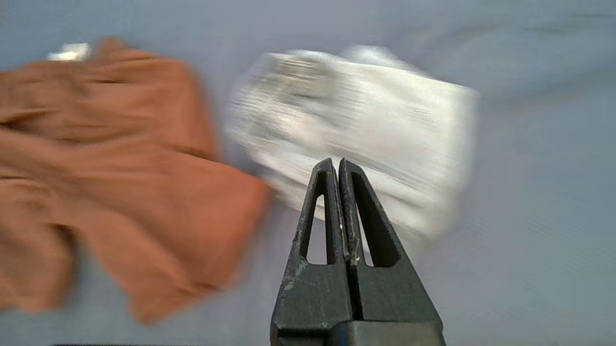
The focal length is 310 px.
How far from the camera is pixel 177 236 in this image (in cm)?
46.7

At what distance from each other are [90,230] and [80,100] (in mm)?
214

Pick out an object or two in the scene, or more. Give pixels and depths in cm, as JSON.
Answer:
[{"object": "denim", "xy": [366, 129], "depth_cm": 41.3}]

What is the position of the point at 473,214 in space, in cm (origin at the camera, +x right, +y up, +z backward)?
(26.5, -6.7, -49.3)

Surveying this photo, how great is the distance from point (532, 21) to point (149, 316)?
853 mm

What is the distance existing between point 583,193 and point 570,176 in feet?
0.105

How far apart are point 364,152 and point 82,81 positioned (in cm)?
47.5

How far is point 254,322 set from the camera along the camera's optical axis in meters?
0.462

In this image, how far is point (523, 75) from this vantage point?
0.562 meters

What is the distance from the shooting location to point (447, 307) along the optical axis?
45.3 centimetres

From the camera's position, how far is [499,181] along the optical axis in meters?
0.507

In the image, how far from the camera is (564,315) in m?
0.443

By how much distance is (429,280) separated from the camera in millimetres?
466

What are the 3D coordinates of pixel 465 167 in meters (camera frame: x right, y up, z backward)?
(0.261, 0.009, -0.514)

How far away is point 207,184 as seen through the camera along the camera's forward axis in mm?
475
